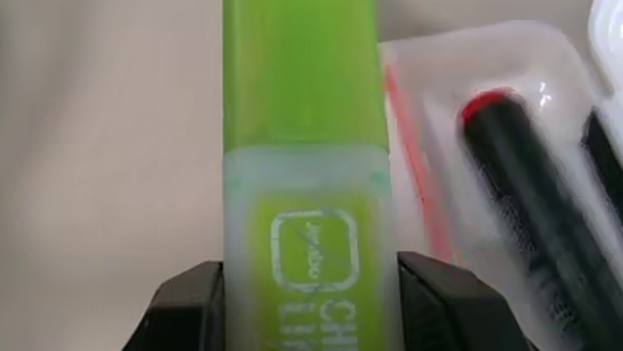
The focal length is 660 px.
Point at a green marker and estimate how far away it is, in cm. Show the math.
Position in the image: (301, 308)
Opposite edges: (228, 291), (395, 290)
Apparent size = √((395 - 228)² + (291 - 290)²) = 167 px
True size ≈ 2.2 cm
Depth = focal length × true size / apparent size = 660 × 2.2 / 167 = 8.7 cm
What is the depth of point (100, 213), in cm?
18.9
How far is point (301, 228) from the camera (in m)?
0.087
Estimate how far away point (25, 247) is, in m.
0.186
